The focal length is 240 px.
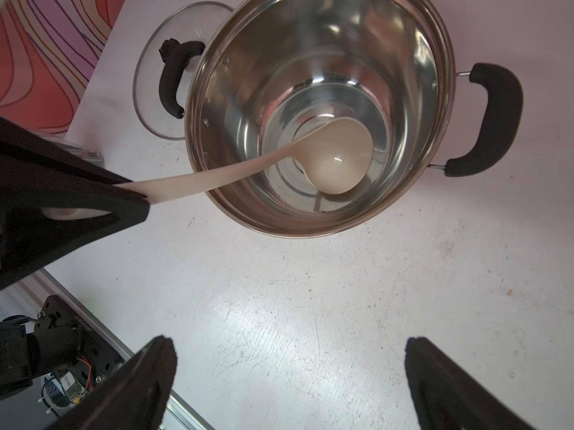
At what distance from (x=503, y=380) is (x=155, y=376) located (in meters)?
0.336

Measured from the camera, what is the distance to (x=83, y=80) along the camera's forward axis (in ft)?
1.826

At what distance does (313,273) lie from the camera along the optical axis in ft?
1.063

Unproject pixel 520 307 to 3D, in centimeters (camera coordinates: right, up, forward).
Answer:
(25.0, -9.2, 25.0)

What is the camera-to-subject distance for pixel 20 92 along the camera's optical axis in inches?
19.07

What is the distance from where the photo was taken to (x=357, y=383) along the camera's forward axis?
0.290 m

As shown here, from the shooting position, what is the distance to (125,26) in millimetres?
514

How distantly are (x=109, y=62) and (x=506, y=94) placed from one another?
0.670m

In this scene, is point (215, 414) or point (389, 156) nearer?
point (389, 156)

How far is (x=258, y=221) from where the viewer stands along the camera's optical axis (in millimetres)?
241

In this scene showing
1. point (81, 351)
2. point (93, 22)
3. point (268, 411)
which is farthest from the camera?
point (93, 22)

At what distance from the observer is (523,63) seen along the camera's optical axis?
27.8 cm

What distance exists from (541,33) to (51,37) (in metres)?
0.807

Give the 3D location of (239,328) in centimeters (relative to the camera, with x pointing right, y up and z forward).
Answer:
(-6.8, -15.2, 34.8)

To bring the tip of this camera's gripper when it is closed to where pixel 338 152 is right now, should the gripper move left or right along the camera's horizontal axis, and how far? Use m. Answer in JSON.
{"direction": "right", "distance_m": 0.056}

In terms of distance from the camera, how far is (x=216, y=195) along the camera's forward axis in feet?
0.816

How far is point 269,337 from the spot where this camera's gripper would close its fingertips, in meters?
0.262

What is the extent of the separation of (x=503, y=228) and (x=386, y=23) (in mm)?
243

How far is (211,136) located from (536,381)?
42.8 centimetres

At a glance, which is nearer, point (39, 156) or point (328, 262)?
point (39, 156)

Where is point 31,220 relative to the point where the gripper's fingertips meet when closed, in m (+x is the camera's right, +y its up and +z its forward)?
(-0.136, 0.048, 0.034)

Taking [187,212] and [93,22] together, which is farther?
[93,22]

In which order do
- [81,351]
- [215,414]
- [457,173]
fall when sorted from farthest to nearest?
[81,351] → [215,414] → [457,173]

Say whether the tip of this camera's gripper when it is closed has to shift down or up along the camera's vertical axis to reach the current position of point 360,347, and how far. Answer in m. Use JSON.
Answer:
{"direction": "down", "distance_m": 0.102}

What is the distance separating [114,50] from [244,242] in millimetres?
489

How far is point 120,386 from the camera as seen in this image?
0.071m

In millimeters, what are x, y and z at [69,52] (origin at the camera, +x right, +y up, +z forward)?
(-458, 320, 522)
